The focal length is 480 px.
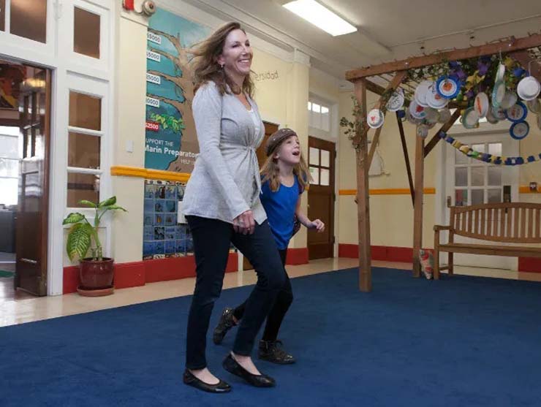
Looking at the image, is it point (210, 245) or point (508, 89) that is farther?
point (508, 89)

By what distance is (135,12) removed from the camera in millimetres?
4480

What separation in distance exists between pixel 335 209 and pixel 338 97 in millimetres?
1878

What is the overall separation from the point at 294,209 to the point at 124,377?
1.05 metres

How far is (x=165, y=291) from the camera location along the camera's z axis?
425 centimetres

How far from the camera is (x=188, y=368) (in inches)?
73.4

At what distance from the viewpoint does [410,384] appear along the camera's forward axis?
2.01 metres

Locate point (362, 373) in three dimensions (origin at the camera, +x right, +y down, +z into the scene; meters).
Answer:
(0.41, 0.76, 2.13)

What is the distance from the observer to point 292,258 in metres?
6.57

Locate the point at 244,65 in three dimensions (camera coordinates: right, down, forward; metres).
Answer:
(-0.10, -0.52, 1.80)

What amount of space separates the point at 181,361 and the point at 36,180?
2.62 metres

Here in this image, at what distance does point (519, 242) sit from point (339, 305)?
9.00 feet

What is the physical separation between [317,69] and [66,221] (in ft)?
15.8

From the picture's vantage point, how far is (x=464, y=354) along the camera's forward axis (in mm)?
2490

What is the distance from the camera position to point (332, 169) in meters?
7.91

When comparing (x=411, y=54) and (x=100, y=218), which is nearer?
(x=100, y=218)

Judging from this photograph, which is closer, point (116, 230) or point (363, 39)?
point (116, 230)

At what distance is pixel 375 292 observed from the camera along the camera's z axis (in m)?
4.38

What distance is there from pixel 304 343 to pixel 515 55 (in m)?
2.94

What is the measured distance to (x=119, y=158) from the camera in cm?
441

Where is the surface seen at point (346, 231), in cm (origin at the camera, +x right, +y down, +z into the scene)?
(127, 46, 795)

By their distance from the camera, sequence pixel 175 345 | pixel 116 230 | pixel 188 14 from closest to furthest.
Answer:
pixel 175 345, pixel 116 230, pixel 188 14

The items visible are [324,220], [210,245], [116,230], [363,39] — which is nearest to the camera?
[210,245]
